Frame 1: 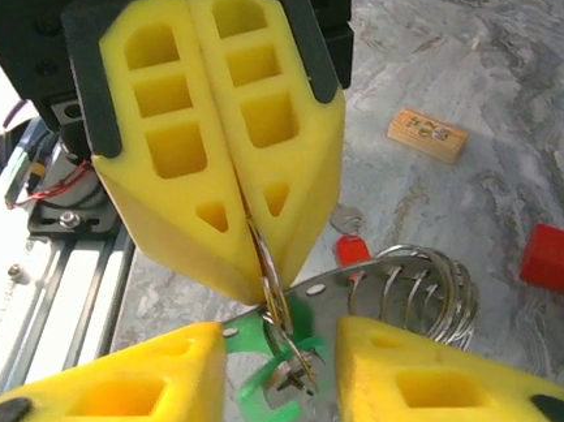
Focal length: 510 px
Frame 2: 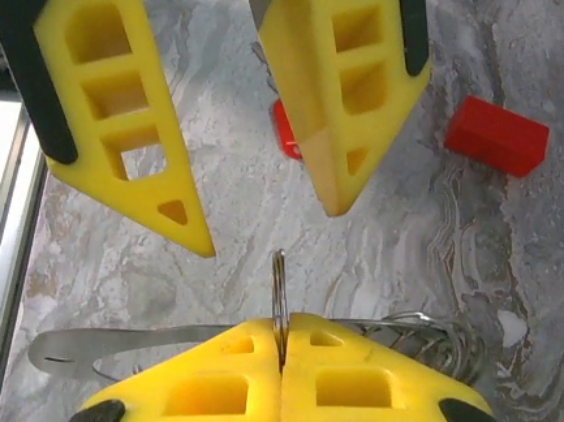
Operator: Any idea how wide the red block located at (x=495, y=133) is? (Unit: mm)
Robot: Approx. 39 mm.
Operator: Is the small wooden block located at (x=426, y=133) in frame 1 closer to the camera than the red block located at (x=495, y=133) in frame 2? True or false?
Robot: False.
